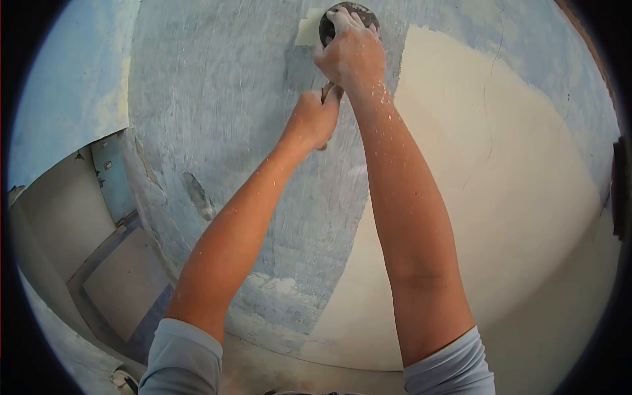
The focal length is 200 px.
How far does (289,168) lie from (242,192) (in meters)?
0.065

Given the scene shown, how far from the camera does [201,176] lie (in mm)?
556

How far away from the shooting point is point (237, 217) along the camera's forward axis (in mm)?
216

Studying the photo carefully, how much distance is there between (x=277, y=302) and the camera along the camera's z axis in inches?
32.39

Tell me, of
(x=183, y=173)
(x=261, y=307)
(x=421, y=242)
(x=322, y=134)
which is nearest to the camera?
(x=421, y=242)

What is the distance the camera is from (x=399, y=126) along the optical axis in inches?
8.72

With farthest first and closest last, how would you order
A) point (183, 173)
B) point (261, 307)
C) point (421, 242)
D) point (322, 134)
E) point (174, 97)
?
point (261, 307)
point (183, 173)
point (174, 97)
point (322, 134)
point (421, 242)

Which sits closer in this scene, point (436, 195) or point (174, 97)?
point (436, 195)

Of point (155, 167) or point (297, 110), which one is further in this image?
point (155, 167)

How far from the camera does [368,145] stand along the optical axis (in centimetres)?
23.7

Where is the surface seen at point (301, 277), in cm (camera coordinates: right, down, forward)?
(-6.0, 31.9, 67.8)

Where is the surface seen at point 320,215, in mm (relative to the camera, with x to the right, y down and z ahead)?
(6, 68, 517)

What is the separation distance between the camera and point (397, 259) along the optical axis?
8.11 inches

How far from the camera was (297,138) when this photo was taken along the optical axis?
250 millimetres

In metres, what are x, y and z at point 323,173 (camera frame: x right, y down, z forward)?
(0.011, -0.036, 0.459)

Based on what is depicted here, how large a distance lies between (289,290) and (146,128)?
2.783ft

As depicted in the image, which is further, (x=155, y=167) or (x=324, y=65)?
(x=155, y=167)

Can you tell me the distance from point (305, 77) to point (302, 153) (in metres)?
0.213

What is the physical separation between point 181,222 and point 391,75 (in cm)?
90.0

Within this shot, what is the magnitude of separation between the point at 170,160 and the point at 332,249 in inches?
24.20

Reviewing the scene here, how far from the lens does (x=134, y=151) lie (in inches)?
23.48

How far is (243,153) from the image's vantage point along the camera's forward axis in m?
0.479

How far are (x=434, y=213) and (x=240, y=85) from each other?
1.477ft
